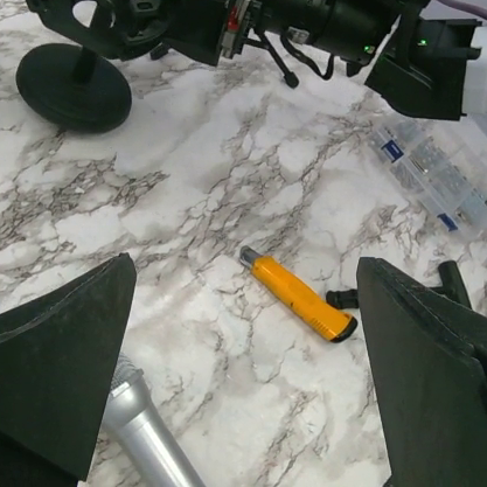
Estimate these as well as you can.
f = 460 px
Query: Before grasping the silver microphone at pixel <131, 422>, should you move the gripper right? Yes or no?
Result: no
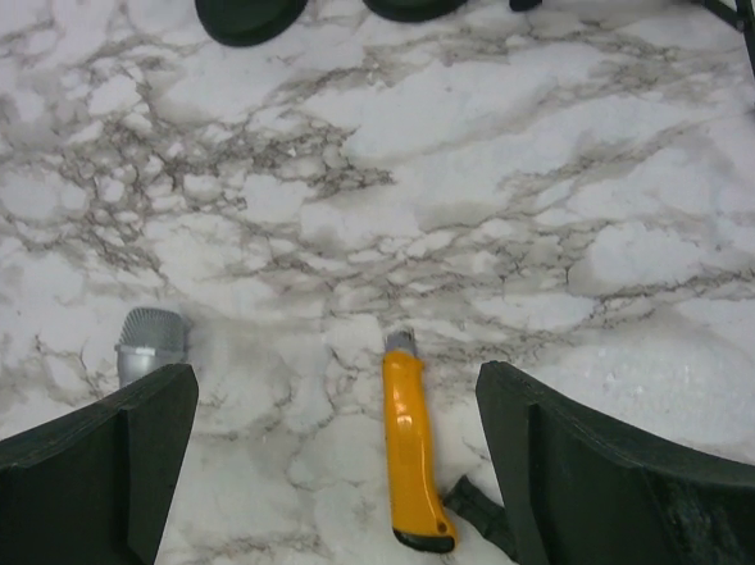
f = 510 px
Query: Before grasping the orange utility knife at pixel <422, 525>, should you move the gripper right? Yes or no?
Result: yes
